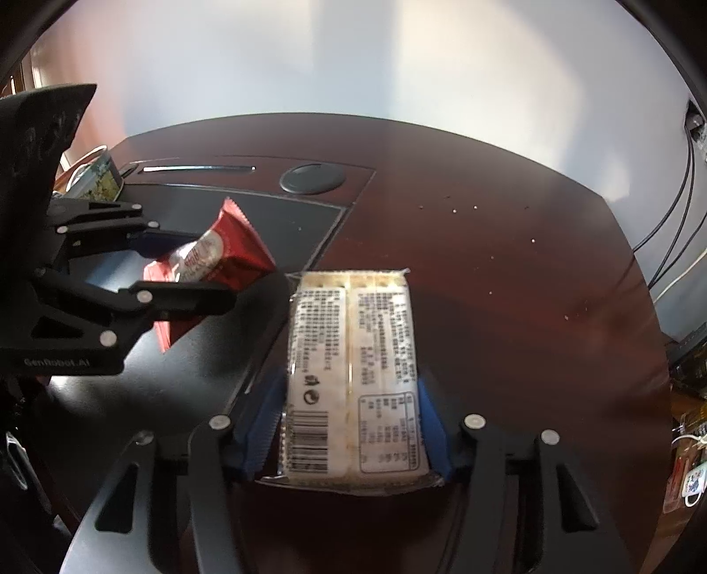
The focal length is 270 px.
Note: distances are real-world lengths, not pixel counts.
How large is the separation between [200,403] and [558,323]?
0.29 metres

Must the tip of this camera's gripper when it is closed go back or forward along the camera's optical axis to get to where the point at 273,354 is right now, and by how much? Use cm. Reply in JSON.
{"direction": "forward", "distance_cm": 4.6}

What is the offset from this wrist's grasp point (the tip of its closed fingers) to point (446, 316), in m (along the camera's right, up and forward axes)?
(0.073, 0.025, 0.065)

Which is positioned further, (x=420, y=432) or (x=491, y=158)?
(x=491, y=158)

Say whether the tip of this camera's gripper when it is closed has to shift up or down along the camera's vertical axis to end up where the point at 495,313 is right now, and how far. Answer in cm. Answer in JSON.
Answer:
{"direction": "up", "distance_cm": 2.6}

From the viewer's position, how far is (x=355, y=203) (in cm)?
27.6

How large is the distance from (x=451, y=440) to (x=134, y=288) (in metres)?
0.18

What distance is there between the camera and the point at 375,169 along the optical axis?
0.32m

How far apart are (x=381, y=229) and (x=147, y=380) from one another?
244mm

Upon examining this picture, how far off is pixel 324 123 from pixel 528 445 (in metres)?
0.52

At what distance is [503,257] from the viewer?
0.23 metres

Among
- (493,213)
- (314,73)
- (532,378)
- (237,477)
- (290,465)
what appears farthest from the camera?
(314,73)

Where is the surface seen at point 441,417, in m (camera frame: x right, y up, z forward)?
(0.032, -0.040, 0.083)

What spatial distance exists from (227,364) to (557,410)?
24.5 centimetres

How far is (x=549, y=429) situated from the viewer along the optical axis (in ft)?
0.45

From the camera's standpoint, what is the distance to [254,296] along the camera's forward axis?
201mm

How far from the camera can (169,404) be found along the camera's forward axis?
5.91 inches

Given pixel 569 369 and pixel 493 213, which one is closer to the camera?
pixel 569 369

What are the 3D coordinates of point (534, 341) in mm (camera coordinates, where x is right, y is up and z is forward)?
(151, -34, 179)

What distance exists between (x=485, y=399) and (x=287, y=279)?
0.564 ft

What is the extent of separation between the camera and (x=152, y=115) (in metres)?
0.47

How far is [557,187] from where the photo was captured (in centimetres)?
33.7

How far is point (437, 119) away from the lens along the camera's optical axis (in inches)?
13.78

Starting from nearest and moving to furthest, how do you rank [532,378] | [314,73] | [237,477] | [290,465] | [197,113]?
[237,477]
[290,465]
[532,378]
[314,73]
[197,113]

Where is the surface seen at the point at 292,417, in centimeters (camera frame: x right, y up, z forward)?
(-2.3, -4.9, 10.3)

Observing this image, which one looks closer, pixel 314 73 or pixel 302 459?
pixel 302 459

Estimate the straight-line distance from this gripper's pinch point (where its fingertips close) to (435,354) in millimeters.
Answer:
76
